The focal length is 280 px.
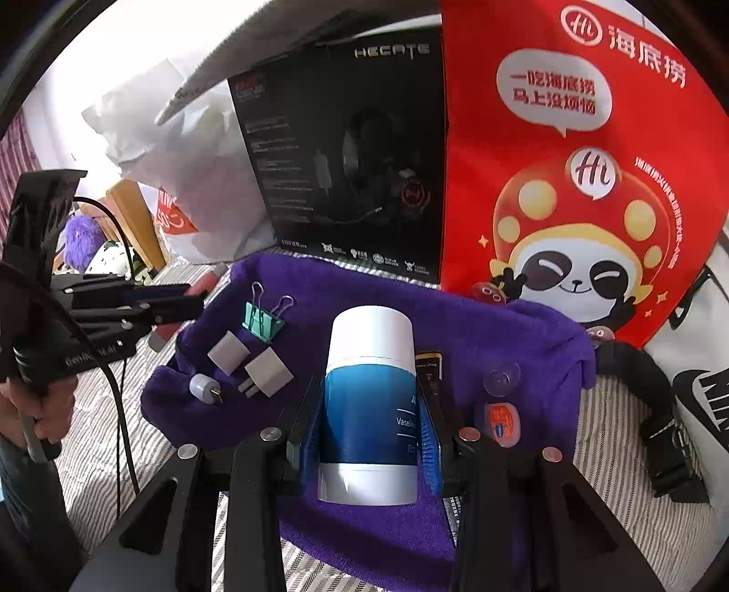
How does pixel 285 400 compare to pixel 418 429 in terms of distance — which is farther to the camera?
pixel 285 400

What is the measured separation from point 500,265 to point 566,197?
0.077 metres

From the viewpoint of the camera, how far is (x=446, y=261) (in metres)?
0.233

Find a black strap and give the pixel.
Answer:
(656, 410)

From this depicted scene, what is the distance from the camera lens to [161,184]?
21.4cm

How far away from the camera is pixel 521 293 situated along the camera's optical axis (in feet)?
0.672

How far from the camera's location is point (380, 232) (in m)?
0.262

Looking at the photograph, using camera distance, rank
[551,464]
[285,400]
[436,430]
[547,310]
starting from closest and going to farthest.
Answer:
[551,464]
[436,430]
[547,310]
[285,400]

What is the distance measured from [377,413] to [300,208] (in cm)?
25.3

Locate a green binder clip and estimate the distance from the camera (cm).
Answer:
(262, 318), 24.9 cm

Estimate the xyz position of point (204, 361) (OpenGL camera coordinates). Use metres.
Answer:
(-0.159, -0.050, -0.232)

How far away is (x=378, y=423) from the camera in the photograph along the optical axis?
8.7 centimetres

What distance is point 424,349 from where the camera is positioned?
22.7 centimetres

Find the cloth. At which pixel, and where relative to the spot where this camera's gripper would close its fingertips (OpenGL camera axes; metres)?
(346, 291), offset (-0.023, 0.053, -0.128)

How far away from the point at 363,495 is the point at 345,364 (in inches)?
1.86

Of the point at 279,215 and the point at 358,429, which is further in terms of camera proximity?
the point at 279,215

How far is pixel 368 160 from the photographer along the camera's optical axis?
0.682 ft

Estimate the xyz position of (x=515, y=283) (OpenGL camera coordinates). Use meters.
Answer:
(0.117, 0.021, -0.202)

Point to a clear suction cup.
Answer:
(501,378)

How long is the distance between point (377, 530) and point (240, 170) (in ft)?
1.187

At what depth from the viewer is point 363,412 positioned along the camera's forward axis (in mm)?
88
